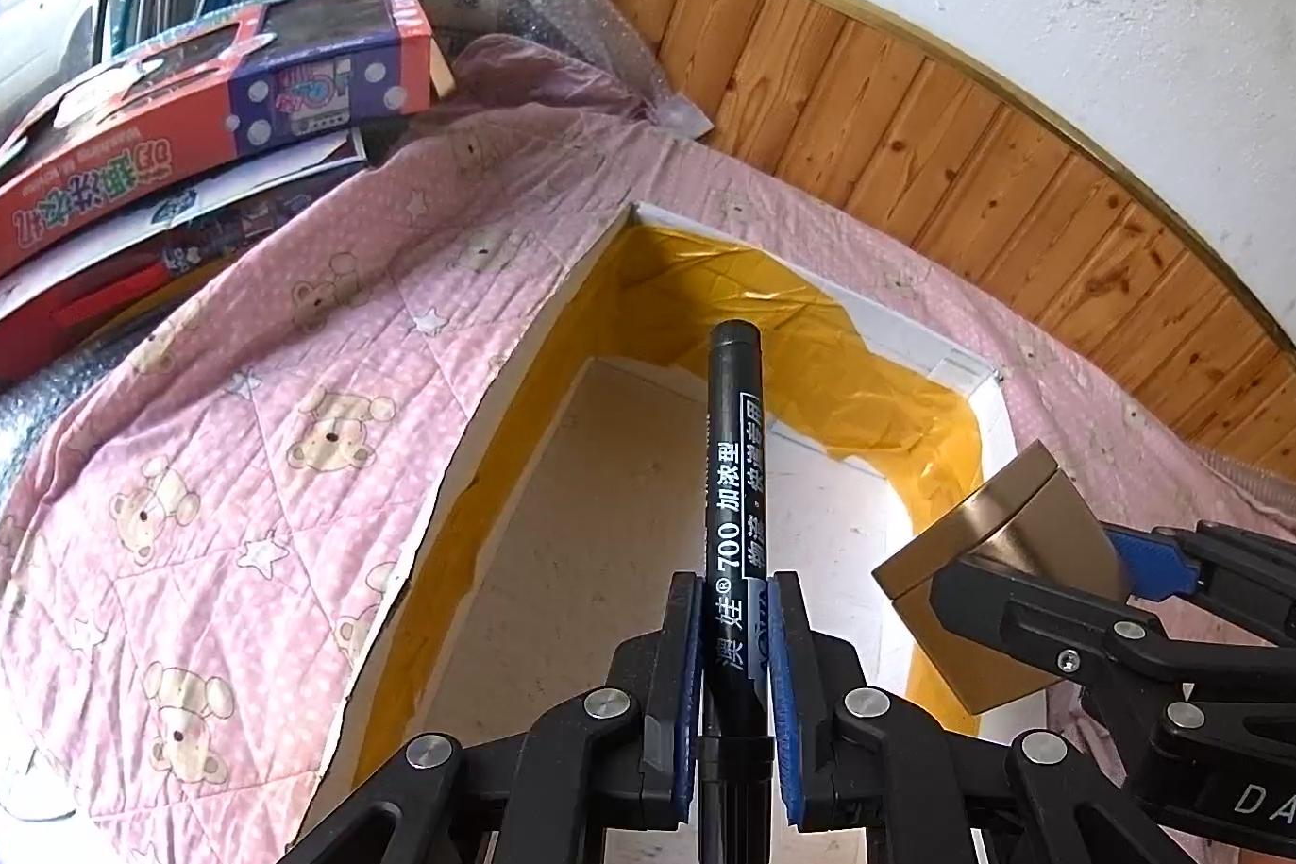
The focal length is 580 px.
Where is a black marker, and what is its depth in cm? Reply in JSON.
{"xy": [733, 748], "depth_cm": 10.1}
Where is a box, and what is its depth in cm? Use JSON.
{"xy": [335, 27], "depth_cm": 29.0}
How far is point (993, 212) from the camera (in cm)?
56.9
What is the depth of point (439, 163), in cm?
36.8
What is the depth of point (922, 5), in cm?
44.2
